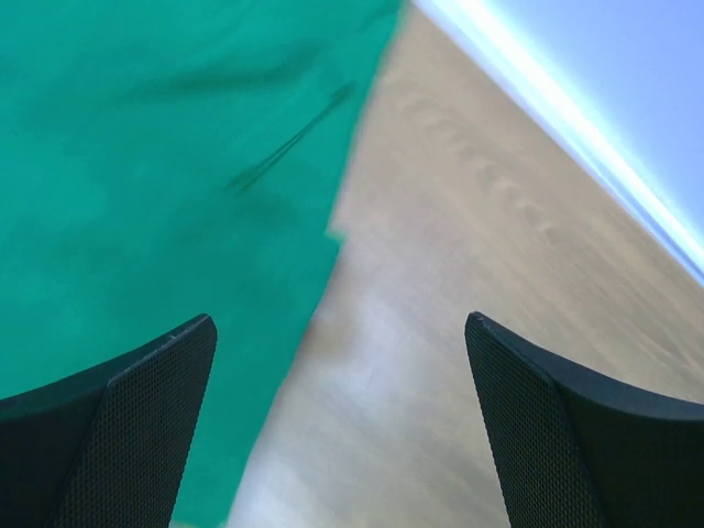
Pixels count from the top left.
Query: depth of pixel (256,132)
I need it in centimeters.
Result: Depth: 26.5 centimeters.
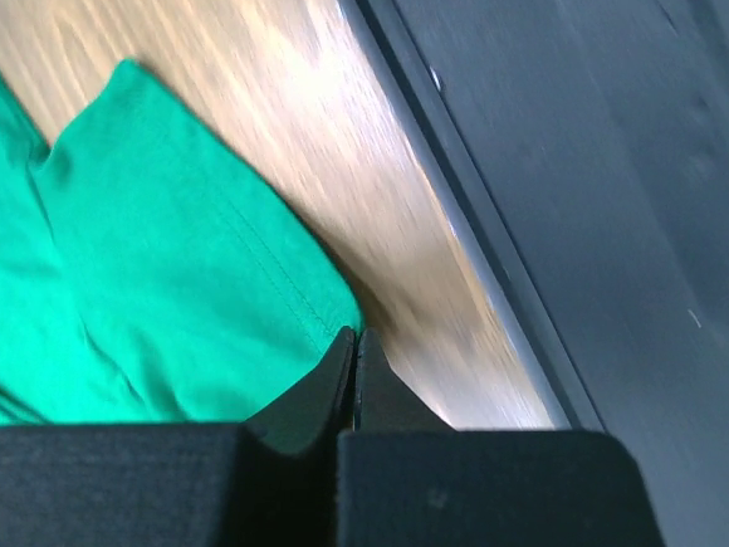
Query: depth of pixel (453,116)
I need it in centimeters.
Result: Depth: 15.0 centimeters.
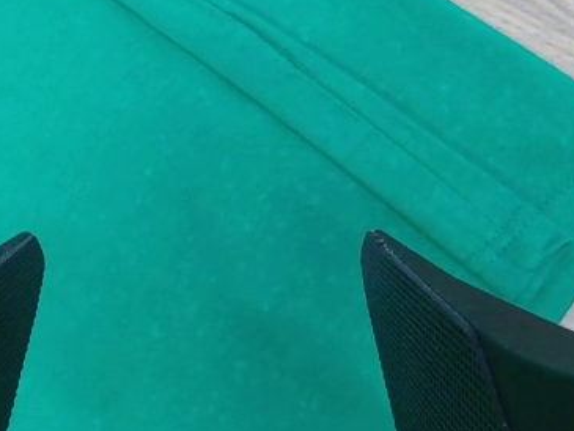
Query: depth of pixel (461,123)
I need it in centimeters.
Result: Depth: 23.8 centimeters.
